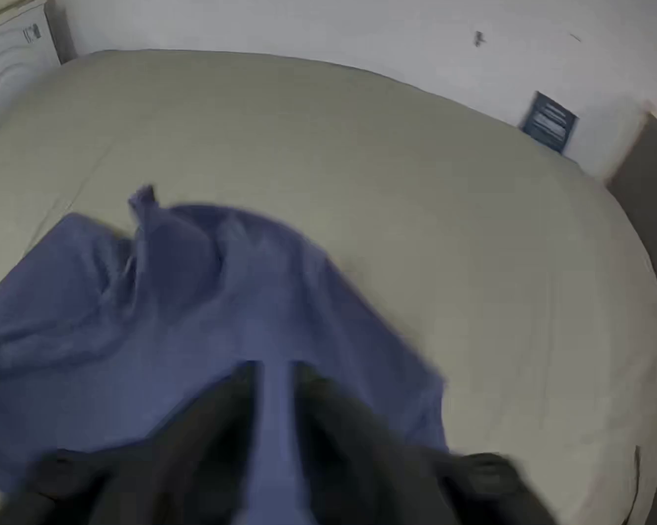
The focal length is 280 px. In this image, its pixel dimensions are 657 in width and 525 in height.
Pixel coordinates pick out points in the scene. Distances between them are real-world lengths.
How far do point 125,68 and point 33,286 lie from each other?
0.713 meters

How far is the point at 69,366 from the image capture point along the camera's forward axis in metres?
0.169

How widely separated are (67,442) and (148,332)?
5.32 inches

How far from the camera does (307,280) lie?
0.794 feet

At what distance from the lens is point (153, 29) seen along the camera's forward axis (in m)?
0.609

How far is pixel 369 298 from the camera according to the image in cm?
26.8

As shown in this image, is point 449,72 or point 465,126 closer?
point 465,126

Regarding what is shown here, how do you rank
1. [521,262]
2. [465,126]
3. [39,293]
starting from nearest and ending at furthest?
1. [39,293]
2. [521,262]
3. [465,126]

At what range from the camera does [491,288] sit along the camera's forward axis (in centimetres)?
29.7

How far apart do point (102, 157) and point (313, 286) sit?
0.378m

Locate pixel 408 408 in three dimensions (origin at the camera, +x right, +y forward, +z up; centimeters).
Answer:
(6.6, 19.9, -11.3)

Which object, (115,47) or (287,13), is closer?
(287,13)

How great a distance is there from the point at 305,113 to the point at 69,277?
42.7 cm

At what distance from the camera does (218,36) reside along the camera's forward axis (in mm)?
635

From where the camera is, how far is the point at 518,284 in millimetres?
307

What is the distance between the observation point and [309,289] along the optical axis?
9.34 inches

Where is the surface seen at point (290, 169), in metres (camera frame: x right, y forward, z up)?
(-0.047, 0.346, 0.121)

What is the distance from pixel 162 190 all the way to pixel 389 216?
0.280 m

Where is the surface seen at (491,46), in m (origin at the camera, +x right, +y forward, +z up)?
(0.461, 0.514, 0.540)

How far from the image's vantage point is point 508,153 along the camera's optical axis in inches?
19.78

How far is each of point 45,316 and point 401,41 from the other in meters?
0.907

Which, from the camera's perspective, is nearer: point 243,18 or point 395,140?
point 395,140

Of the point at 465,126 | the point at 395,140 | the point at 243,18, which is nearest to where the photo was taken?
the point at 395,140
